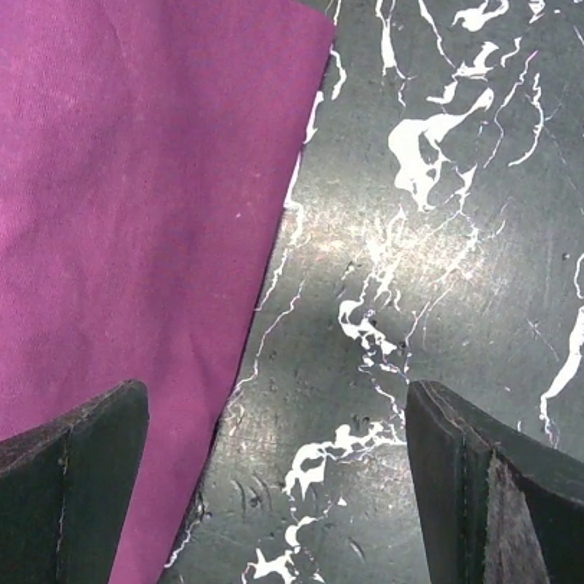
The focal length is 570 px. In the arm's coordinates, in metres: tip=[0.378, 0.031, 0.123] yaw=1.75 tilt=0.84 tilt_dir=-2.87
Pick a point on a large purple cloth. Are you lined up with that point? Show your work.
Large purple cloth: pixel (61, 226)
Spot straight below the gripper: (304, 354)
Gap right in the picture ≈ -0.080 m
Gap up in the picture ≈ 0.049 m
Picture right, in the arm's axes = (cos(yaw), sin(yaw)) = (cos(1.75), sin(1.75)) = (-0.178, 0.984)
Picture up, in the arm's axes = (-sin(yaw), cos(yaw)) = (-0.984, -0.178)
Move = gap right × picture right + gap up × picture up = -0.080 × (-0.178, 0.984) + 0.049 × (-0.984, -0.178) = (-0.034, -0.087) m
New position = tip + move = (0.378, 0.031) + (-0.034, -0.087) = (0.344, -0.056) m
Length of the move = √((-0.034)² + (-0.087)²) = 0.093 m
Lined up (within 0.02 m)? 0.093 ≥ 0.02, so no
